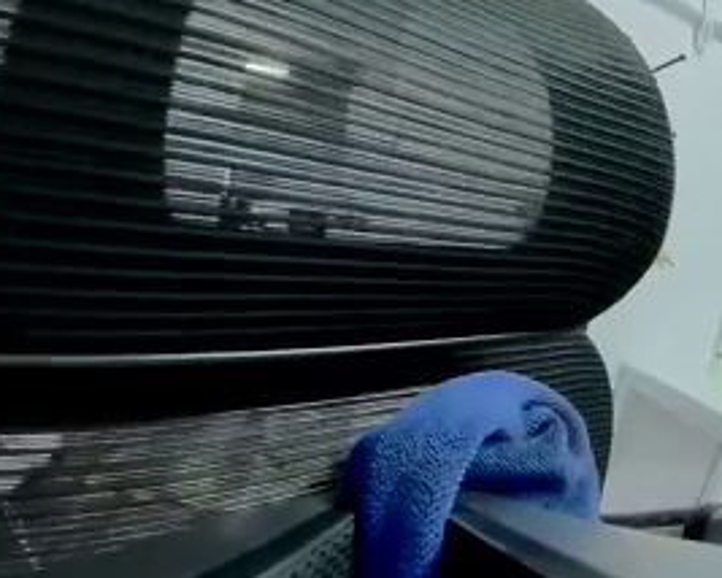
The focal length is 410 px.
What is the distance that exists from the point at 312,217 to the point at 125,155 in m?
0.043

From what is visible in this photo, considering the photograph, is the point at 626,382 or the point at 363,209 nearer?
the point at 363,209

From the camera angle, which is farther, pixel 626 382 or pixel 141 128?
pixel 626 382

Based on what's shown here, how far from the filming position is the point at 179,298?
8.4 cm

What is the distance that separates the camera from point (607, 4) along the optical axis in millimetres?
1136

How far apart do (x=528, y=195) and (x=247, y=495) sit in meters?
0.121

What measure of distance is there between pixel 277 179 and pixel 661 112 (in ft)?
0.436

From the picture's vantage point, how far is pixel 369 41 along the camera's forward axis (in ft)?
0.329

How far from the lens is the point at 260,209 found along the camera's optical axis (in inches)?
3.53

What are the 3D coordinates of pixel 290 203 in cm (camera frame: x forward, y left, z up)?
(9.3, 1.6, 2.0)

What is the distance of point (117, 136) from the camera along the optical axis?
0.075 meters

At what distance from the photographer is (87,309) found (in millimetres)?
82

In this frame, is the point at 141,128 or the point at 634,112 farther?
the point at 634,112

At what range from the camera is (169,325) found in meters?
0.098

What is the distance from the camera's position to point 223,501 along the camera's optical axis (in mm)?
97

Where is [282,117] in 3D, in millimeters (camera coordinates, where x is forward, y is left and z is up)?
(94, 19, 41)

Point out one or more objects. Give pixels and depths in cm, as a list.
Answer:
- blue cloth (452, 471): 8.6 cm

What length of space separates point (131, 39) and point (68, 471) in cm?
9.4
